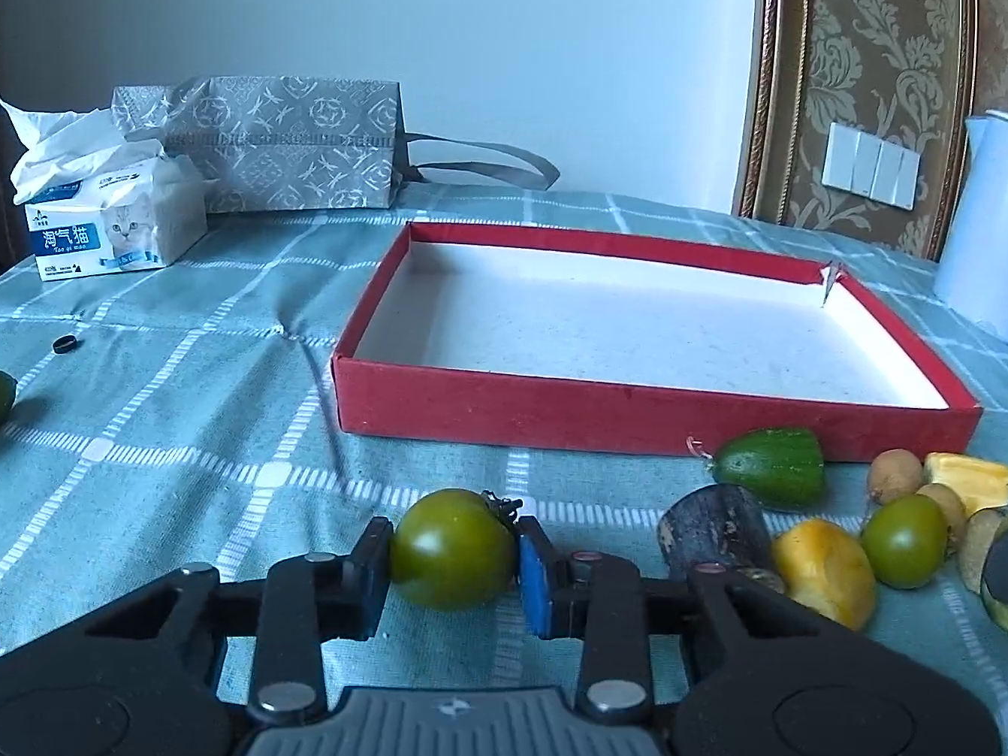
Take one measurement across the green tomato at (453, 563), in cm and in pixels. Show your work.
True span ≈ 3.0 cm
Opposite edges: (453, 488), (453, 609)
Span in pixels = 609 - 488 = 121 px
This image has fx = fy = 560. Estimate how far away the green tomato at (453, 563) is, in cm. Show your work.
Depth = focal length · true span / span in pixels = 560 · 3.0 / 121 = 13.9 cm
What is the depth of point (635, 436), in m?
0.209
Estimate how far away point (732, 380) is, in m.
0.268
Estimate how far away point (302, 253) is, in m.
0.394
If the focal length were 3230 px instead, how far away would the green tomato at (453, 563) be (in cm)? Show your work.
Depth = focal length · true span / span in pixels = 3230 · 3.0 / 121 = 80.1 cm
